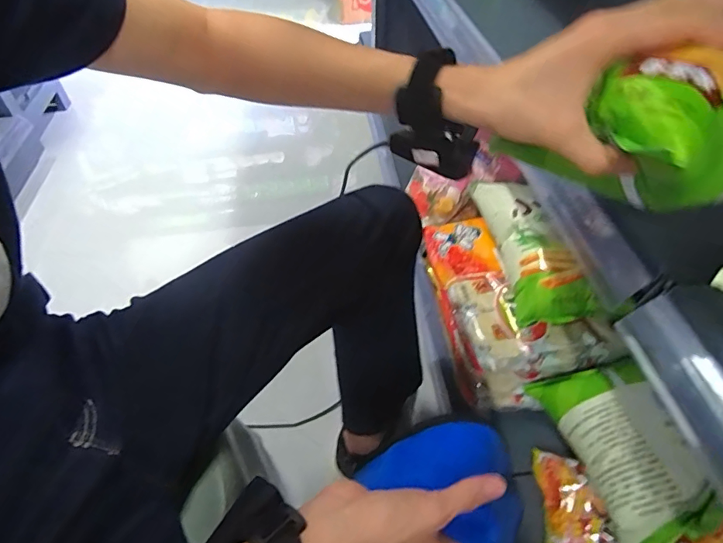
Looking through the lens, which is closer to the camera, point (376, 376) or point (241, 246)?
point (241, 246)

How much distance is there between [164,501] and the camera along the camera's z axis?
37.8 cm

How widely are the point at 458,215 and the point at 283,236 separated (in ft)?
1.606

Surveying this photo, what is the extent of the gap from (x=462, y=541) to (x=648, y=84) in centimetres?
33.4

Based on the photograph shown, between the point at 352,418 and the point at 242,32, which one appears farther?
the point at 352,418

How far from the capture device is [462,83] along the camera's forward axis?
1.027ft

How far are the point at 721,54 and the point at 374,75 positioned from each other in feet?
0.668

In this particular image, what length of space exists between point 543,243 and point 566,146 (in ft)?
1.190

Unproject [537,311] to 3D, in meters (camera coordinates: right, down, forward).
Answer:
(0.228, 0.052, 0.609)

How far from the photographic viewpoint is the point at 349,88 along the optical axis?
1.158 ft

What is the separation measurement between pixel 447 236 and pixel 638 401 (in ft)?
1.228

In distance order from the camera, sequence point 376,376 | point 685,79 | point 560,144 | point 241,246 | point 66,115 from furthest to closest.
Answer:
point 66,115, point 376,376, point 241,246, point 560,144, point 685,79

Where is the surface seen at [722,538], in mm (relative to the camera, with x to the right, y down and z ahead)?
(306, 228, 411)

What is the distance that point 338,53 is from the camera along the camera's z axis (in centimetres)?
34.7

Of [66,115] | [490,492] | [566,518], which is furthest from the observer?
[66,115]

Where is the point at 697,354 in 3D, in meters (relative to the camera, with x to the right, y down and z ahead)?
(0.219, 0.054, 0.315)

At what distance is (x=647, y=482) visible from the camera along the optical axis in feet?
1.681

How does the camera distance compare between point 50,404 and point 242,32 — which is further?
point 242,32

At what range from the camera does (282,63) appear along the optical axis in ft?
1.181

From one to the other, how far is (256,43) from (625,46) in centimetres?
25.9

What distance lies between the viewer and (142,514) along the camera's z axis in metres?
0.359

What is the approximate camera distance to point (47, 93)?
1.700 meters

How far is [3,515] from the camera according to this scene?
0.276 meters
